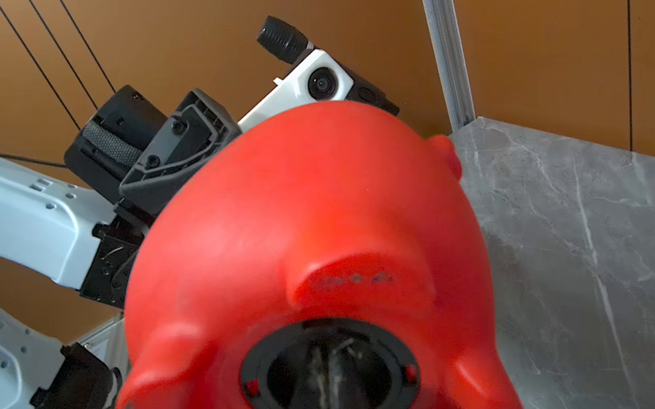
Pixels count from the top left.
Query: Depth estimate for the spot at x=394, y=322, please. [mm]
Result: Roughly 83mm.
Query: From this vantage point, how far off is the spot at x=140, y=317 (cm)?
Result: Its depth is about 9.1cm.
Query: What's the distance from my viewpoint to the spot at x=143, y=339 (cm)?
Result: That's 8.9cm.
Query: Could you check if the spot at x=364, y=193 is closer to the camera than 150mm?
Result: Yes
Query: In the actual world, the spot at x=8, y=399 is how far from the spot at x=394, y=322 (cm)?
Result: Estimated: 40.5cm.
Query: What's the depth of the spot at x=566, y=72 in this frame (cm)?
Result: It's roughly 56.1cm from the lens.
